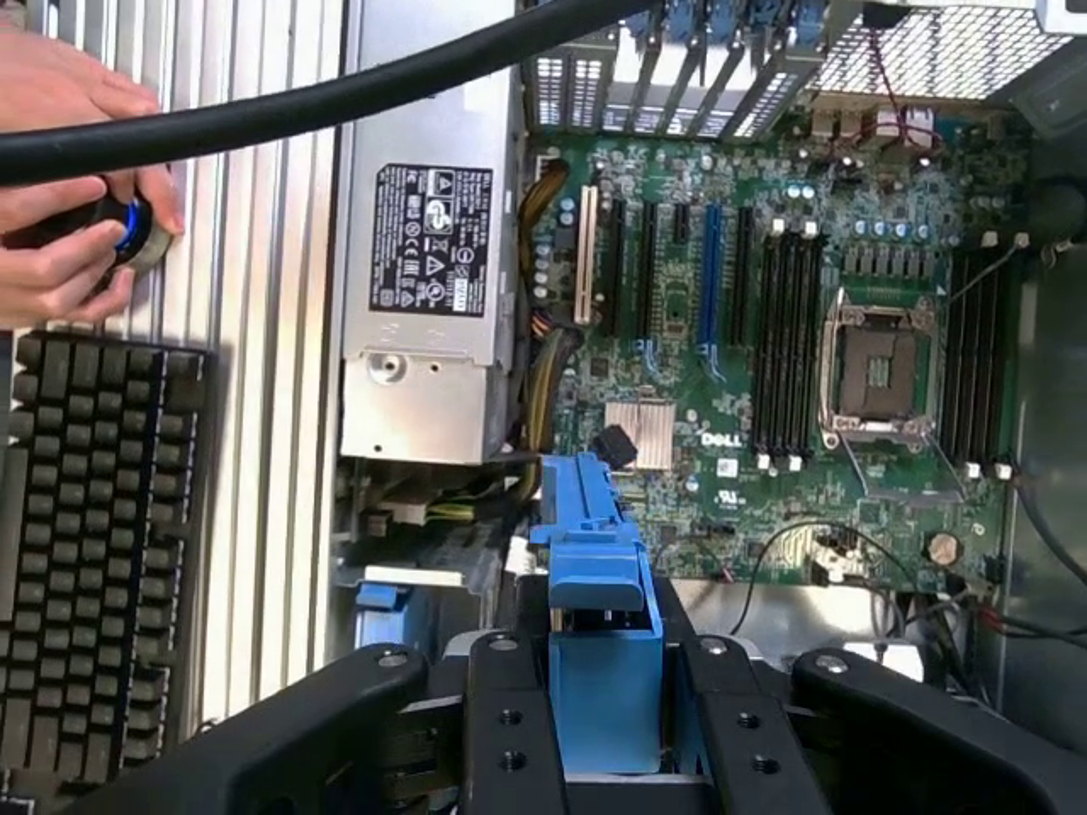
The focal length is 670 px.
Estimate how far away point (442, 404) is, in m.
0.295
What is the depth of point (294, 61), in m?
0.460
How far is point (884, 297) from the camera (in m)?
0.439
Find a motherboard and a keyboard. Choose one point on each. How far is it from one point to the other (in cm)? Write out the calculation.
Motherboard: pixel (799, 321), depth ≈ 43.7 cm
Keyboard: pixel (94, 544), depth ≈ 43.2 cm
Difference across the image ≈ 48.4 cm
Depth difference = 43.7 - 43.2 = 0.5 cm
Total distance = √(difference across the image² + depth difference²) = √(48.4² + 0.5²) = 48.4 cm
